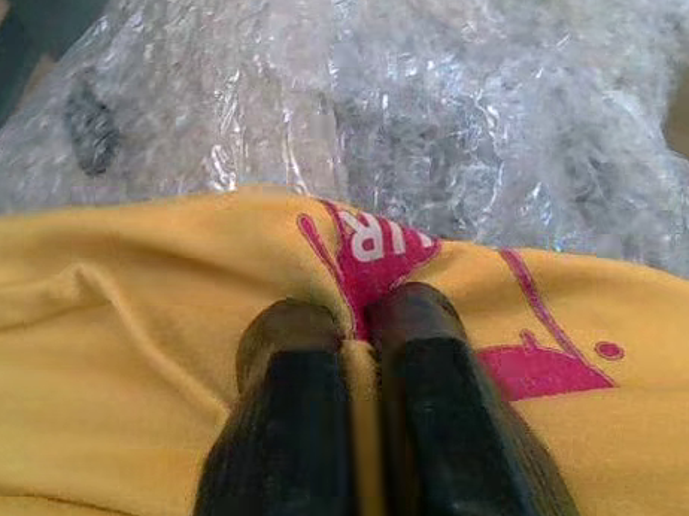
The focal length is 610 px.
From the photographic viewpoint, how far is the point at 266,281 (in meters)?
0.10

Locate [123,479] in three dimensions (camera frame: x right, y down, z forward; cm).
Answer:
(-3.3, 3.3, 8.6)

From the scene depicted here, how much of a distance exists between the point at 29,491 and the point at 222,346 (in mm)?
37

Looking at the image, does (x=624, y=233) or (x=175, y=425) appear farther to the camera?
(x=624, y=233)

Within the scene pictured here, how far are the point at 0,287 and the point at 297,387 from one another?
0.235 feet

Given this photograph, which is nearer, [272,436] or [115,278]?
[272,436]

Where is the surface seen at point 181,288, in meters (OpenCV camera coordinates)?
(-0.029, 0.005, 0.104)

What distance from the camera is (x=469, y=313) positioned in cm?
10.8

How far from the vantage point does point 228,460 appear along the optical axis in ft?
0.20

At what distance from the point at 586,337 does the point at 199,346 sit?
0.223 feet

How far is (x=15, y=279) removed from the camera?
0.380ft

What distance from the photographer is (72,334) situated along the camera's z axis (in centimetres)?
10.3

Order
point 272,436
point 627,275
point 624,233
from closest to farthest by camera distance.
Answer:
point 272,436 → point 627,275 → point 624,233

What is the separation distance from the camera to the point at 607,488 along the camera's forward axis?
0.261 feet

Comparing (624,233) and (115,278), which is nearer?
(115,278)

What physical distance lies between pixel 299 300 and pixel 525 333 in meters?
0.04

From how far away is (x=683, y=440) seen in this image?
86 millimetres

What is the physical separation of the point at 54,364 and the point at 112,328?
0.038 feet

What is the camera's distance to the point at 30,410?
95mm

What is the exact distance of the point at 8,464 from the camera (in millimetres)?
90

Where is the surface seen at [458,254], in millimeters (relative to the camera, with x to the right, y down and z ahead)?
(20, -1, 110)

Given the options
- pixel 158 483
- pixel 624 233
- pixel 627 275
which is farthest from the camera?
pixel 624 233

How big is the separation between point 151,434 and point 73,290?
0.104 feet
